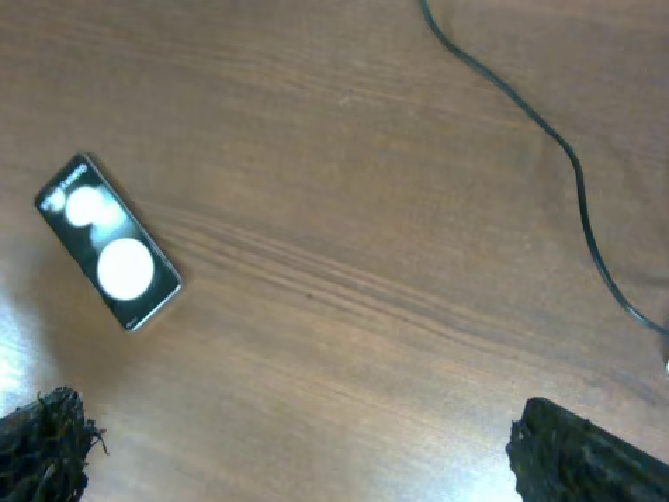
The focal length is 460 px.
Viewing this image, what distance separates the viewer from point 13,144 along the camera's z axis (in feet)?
1.44

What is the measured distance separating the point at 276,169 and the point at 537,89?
224mm

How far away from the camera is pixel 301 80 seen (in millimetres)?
404

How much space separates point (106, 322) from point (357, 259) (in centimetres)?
24.2

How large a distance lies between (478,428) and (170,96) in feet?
1.29

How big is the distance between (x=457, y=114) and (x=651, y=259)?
18.4cm

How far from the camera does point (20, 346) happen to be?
42.2 centimetres

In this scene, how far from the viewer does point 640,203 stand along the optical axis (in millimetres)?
362

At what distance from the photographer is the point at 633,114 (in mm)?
367

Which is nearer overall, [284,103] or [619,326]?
[619,326]

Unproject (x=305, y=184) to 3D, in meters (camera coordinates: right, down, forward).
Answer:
(-0.026, -0.057, 0.396)

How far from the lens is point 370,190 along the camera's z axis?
389 mm

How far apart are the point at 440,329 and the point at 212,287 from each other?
19.8 cm

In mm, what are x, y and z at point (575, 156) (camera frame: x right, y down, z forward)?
(188, -74, 368)

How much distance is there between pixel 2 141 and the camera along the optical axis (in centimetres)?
44.0

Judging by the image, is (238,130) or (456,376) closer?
(456,376)

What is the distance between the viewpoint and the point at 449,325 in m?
0.37

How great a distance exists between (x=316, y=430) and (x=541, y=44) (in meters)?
0.37

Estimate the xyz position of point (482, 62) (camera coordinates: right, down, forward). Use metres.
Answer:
(0.122, -0.156, 0.385)

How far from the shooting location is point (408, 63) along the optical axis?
0.39 metres

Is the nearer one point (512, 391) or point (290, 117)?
point (512, 391)
